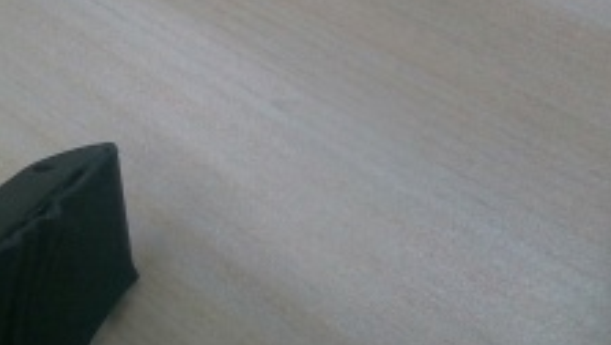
Is point (91,247) nearer to the point the photo was taken from than point (160,299)?
A: No B: Yes
Answer:
B
Not the pixel distance, the real one: how far is point (541,277) from point (91,247)?
A: 69 mm B: 40 mm C: 209 mm D: 120 mm
Answer:
A
From the viewpoint of this shot, is point (149,220) under 55 mm away?
A: No B: Yes
Answer:
A
From this vantage point, how far off is point (275,242)?
A: 204 mm B: 27 mm C: 104 mm D: 53 mm
Answer:
C
